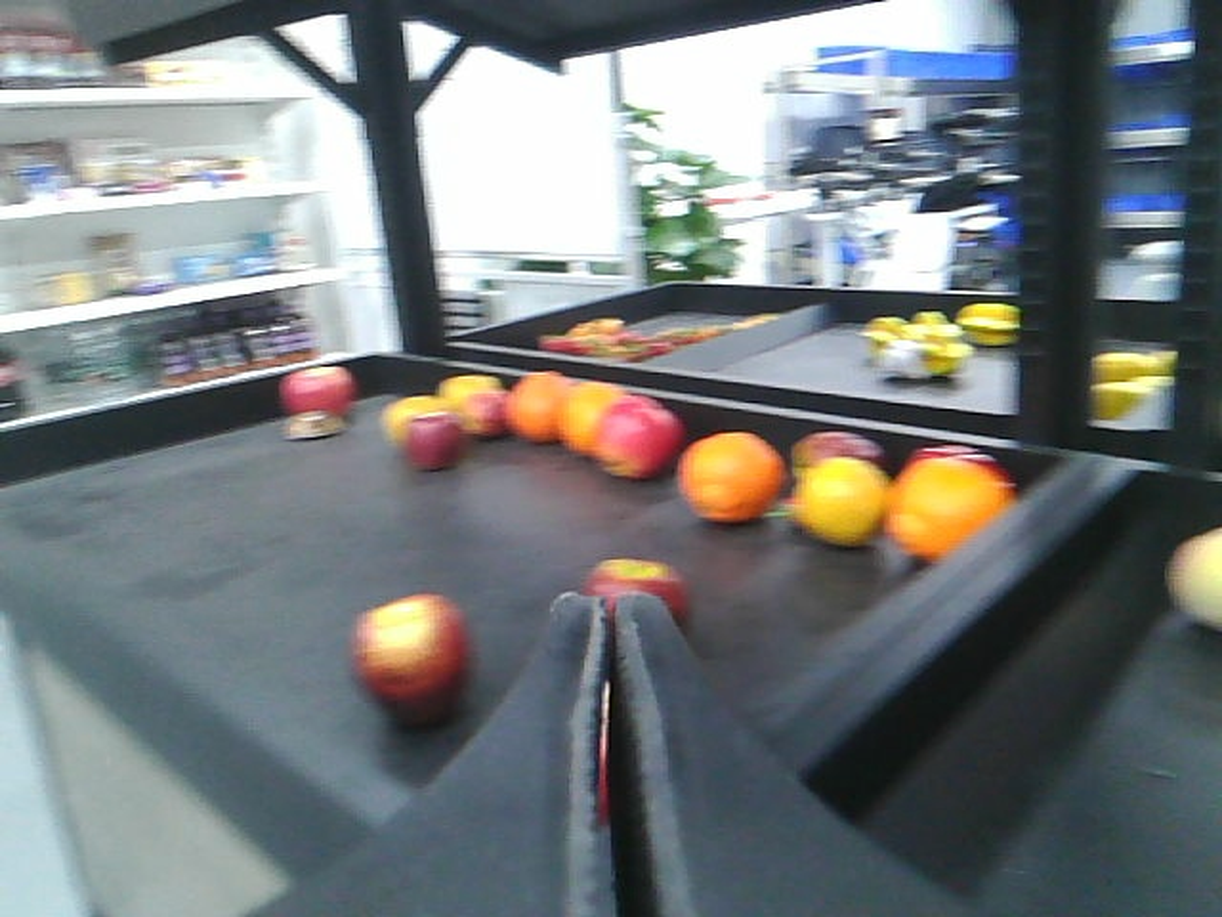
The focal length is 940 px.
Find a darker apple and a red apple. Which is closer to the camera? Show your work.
Darker apple: pixel (617, 577), depth ≈ 66.4 cm
Red apple: pixel (638, 440), depth ≈ 106.3 cm
Depths: 66.4 < 106.3
Answer: darker apple
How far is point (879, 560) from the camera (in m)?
0.842
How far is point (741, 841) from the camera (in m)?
0.067
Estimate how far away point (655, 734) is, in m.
0.084
